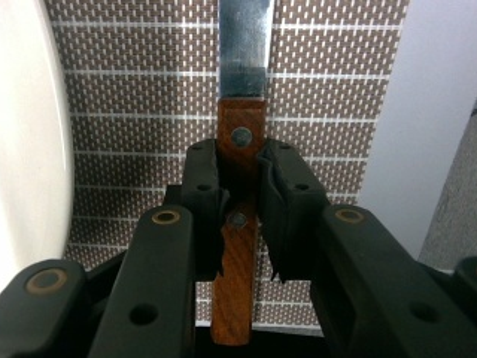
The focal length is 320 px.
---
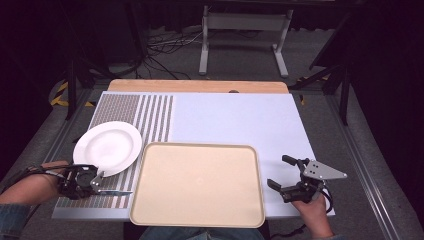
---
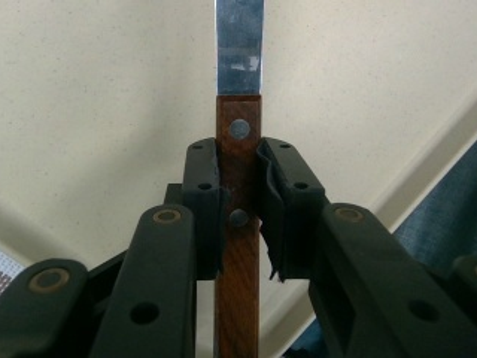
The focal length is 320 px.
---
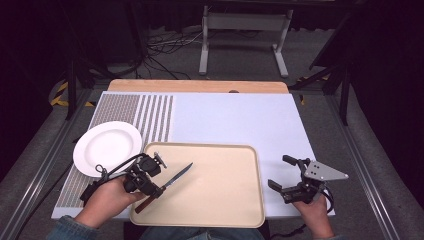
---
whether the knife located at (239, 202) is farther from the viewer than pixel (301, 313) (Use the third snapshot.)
No.

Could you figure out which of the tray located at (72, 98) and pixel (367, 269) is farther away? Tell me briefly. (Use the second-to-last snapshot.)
The tray located at (72, 98), I'd say.

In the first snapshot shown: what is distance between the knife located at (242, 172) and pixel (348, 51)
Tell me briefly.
It comes to 0.05 meters.

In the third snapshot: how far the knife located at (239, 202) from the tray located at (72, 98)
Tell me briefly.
My estimate is 0.08 meters.

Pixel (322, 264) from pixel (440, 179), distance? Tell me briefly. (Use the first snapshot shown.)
~0.07 meters

